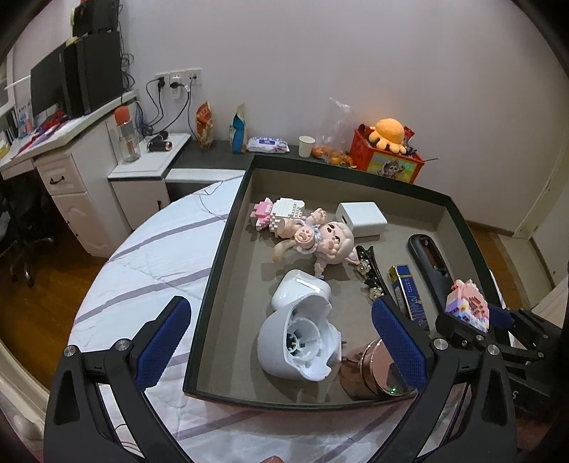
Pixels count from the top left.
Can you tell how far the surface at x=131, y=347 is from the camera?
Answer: 60 mm, roughly.
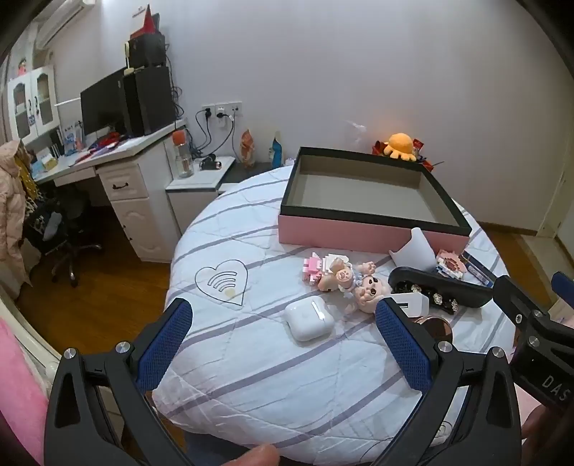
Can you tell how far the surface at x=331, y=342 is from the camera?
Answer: 191 mm, roughly.
